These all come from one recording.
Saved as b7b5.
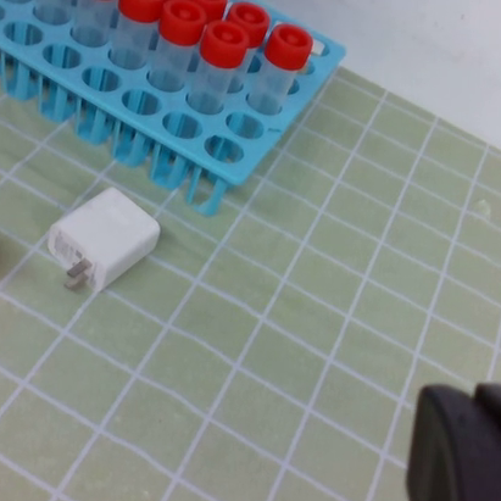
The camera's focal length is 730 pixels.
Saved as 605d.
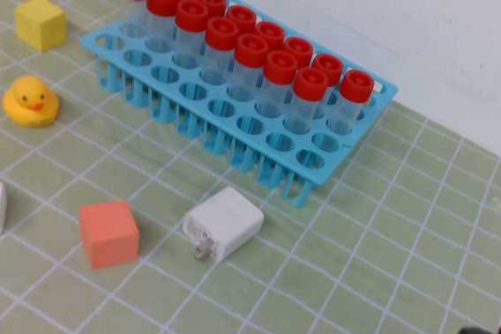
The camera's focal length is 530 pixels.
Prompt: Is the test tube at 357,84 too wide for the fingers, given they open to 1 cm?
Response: Yes

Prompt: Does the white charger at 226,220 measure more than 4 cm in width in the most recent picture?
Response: Yes

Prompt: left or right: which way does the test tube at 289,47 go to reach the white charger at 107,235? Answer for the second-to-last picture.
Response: Left

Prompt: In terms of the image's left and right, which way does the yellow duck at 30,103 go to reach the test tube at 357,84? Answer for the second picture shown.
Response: Right

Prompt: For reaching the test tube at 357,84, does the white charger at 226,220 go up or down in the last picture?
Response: Up

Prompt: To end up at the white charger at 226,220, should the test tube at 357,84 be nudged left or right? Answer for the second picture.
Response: Left

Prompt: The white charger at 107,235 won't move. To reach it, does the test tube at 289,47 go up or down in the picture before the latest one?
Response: Down

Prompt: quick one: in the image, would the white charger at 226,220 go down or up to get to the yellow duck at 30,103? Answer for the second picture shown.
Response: Up

